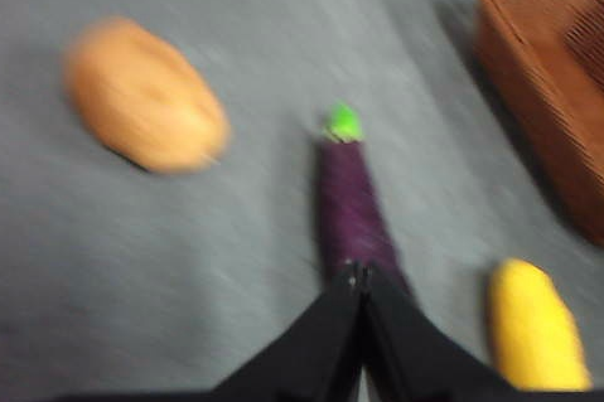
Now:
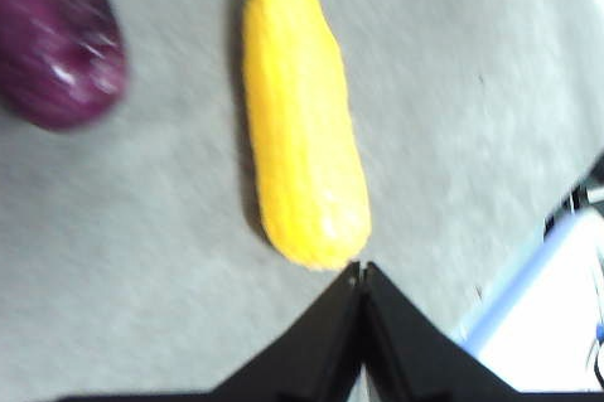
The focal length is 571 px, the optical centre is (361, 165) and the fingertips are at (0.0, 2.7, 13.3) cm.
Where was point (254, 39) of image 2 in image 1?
[497, 308]
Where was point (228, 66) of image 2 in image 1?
[482, 329]
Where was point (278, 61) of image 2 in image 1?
[515, 322]
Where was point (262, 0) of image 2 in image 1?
[505, 281]
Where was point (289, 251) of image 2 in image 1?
out of view
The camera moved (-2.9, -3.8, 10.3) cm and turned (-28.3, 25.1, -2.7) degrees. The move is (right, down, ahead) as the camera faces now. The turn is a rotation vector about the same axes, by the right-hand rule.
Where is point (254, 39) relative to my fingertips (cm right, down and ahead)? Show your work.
Same point in image 1: (497, 308)
Lens distortion: small, but there's too little parallax to triangulate reliably
Estimated depth ≈ 24.7 cm
Right of the camera = (x - centre x) · depth / focal length = (254 - 361) · 24.7 / 571 = -4.6 cm
Down from the camera = (y - centre y) · depth / focal length = (39 - 165) · 24.7 / 571 = -5.5 cm
From the fingertips = (right, down, depth) - fingertips = (-4.6, -5.5, 24.7) - (0.0, 2.7, 13.3) = (-4.6, -8.2, 11.4) cm
Would closing now pinch that exact spot? no
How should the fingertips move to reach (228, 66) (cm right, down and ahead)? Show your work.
Same point in image 1: (482, 329)
Lens distortion: small, but there's too little parallax to triangulate reliably
Estimated depth ≈ 25.7 cm
Right of the camera = (x - centre x) · depth / focal length = (228 - 361) · 25.7 / 571 = -6.0 cm
Down from the camera = (y - centre y) · depth / focal length = (66 - 165) · 25.7 / 571 = -4.5 cm
From the fingertips = (right, down, depth) - fingertips = (-6.0, -4.5, 25.7) - (0.0, 2.7, 13.3) = (-6.0, -7.2, 12.4) cm
Would closing now pinch that exact spot? no
